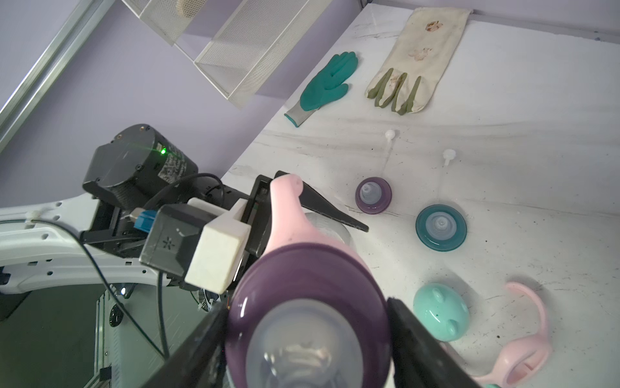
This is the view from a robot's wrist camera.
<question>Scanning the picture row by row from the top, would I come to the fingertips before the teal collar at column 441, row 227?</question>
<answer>no</answer>
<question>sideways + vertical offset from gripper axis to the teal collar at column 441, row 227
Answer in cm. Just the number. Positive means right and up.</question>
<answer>+19.9, -10.3</answer>
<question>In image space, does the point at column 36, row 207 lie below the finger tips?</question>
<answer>no</answer>
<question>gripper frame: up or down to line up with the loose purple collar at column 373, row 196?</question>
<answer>down</answer>
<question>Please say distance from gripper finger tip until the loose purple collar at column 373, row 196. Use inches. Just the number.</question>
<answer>12.7</answer>
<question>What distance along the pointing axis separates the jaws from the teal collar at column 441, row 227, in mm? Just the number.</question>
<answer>205</answer>
